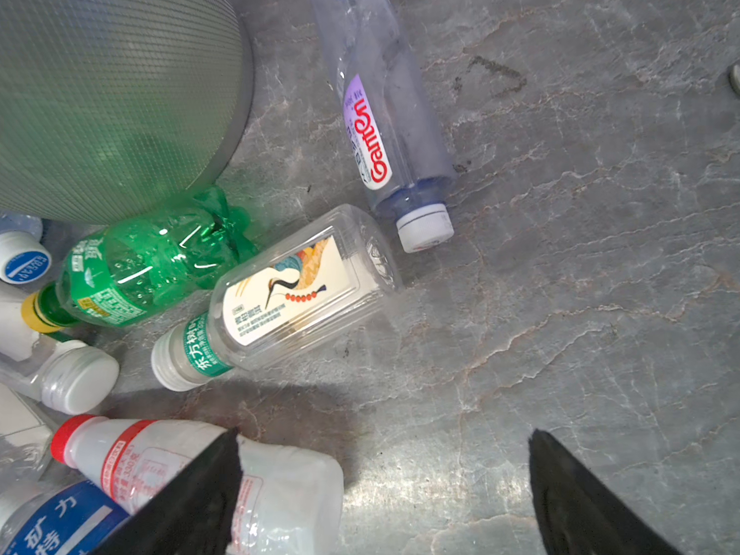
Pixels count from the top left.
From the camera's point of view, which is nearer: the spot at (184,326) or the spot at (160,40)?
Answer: The spot at (160,40).
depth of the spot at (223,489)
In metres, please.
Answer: 0.093 m.
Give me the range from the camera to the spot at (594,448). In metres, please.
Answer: 0.203 m.
